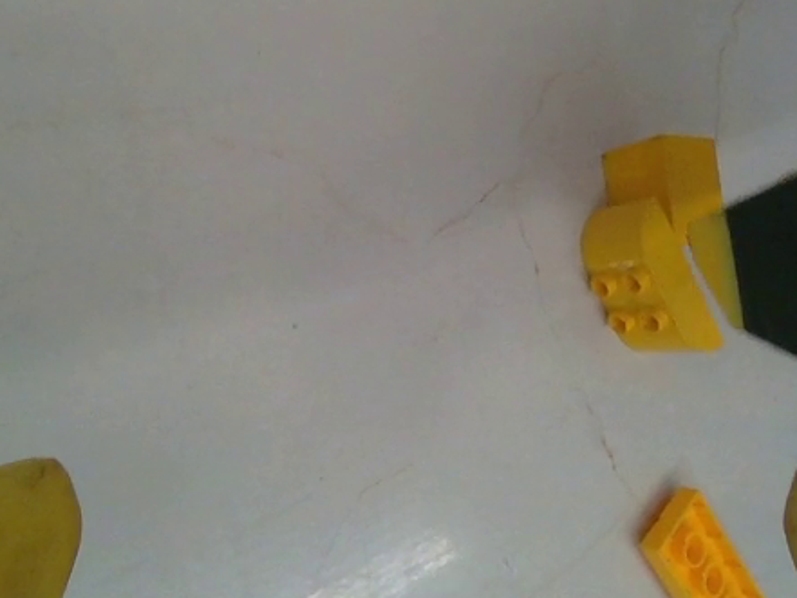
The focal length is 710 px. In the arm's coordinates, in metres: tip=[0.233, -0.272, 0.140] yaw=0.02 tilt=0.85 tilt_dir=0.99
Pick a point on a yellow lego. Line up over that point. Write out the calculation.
Yellow lego: at (689, 548)
Spot straight below the gripper: (190, 442)
Error right in the image ≈ 0.194 m
Error up in the image ≈ -0.049 m
Image right, in the arm's axes = (cos(yaw), sin(yaw)) = (cos(0.02), sin(0.02)) = (1.000, 0.020)
Image up, in the arm's axes = (-sin(yaw), cos(yaw)) = (-0.020, 1.000)
Move = error right · image right + error up · image up = 0.194 · (1.000, 0.020) + (-0.049) · (-0.020, 1.000) = (0.195, -0.045) m
New position = tip + move = (0.233, -0.272) + (0.195, -0.045) = (0.428, -0.317) m
Length of the move = √(0.195² + (-0.045)²) = 0.200 m
Already lined up (within 0.02 m)? 0.200 ≥ 0.02, so no
